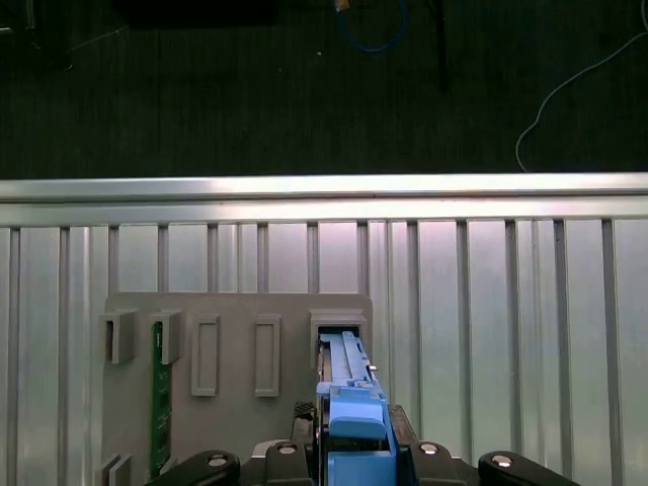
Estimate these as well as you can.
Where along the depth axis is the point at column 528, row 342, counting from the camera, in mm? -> approximately 318 mm
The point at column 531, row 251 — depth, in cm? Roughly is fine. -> approximately 32 cm
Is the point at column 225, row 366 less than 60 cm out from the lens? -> yes
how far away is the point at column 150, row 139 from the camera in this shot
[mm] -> approximately 1135 mm
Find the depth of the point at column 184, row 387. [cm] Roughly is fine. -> approximately 30 cm
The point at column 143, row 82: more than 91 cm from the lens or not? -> yes
